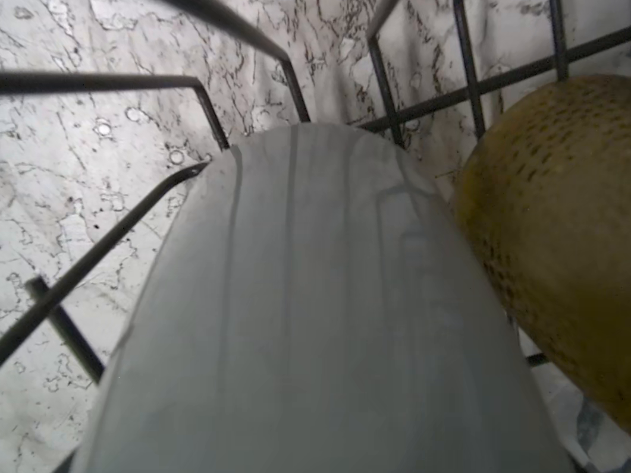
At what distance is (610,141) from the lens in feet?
0.280

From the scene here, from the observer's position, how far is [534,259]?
3.66 inches

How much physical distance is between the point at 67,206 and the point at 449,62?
0.151m

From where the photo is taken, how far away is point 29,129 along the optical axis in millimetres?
139

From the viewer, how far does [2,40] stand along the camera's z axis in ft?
0.407

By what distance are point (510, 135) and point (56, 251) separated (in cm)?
17.2

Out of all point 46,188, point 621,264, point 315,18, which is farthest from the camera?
point 46,188

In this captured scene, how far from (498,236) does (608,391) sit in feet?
0.121

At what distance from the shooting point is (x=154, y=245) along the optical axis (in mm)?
163

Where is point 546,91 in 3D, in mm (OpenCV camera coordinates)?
(66, -39, 110)

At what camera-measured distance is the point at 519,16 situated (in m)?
0.125

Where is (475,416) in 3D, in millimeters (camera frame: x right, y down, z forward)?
(22, 23, 59)

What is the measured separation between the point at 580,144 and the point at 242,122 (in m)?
0.102

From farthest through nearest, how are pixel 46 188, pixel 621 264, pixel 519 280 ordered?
pixel 46 188 → pixel 519 280 → pixel 621 264

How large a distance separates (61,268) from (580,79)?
7.72 inches

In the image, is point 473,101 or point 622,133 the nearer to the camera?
point 622,133

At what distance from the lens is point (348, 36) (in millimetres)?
127

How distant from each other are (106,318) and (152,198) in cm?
7.6

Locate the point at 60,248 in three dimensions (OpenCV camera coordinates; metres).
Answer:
(-0.103, 0.004, 0.163)

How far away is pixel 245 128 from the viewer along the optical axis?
14.1 cm

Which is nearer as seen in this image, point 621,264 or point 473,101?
point 621,264

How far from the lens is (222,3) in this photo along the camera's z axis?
0.120 metres

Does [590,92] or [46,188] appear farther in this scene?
[46,188]
